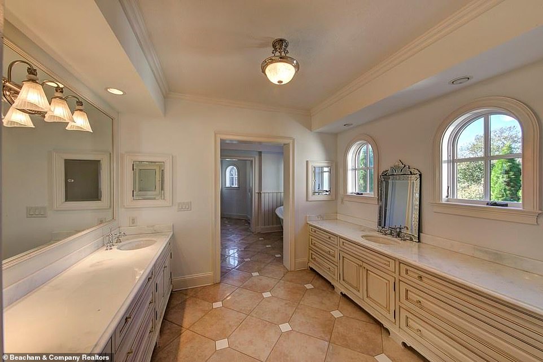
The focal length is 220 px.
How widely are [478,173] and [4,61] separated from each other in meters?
3.49

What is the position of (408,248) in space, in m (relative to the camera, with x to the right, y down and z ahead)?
(1.36, 0.67, 2.17)

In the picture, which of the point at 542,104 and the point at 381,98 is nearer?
the point at 542,104

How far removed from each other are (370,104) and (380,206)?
129cm

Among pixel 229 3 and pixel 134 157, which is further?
pixel 134 157

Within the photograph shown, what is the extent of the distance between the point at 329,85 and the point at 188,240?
2.66 metres

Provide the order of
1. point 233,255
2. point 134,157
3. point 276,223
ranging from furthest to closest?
point 276,223 > point 233,255 > point 134,157

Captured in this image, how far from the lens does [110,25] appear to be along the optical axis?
1.22 m

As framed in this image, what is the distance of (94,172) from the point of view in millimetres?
2107

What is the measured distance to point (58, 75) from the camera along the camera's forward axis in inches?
62.7

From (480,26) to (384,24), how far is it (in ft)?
1.92

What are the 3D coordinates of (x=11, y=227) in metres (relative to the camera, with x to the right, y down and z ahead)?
(-1.48, 0.27, 1.25)

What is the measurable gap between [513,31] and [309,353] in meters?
2.68

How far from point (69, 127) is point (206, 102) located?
62.5 inches

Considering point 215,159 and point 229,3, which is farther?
point 215,159

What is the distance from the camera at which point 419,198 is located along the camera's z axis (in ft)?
7.77

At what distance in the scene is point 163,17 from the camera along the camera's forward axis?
1.58 m

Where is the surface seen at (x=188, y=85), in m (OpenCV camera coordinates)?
(-1.00, -1.15, 2.63)

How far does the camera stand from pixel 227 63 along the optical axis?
2.16m

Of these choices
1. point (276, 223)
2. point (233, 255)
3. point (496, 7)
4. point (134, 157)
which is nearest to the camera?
point (496, 7)

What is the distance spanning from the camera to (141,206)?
8.80 ft

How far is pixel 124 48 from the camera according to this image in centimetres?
142

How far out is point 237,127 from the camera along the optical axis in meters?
3.15
